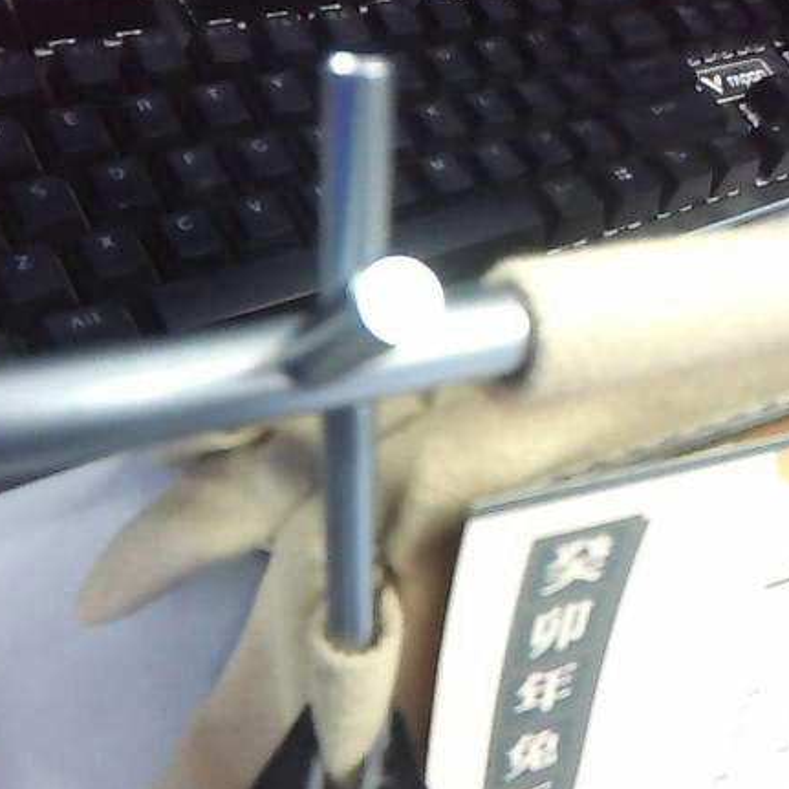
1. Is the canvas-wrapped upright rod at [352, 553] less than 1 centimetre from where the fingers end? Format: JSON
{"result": false}
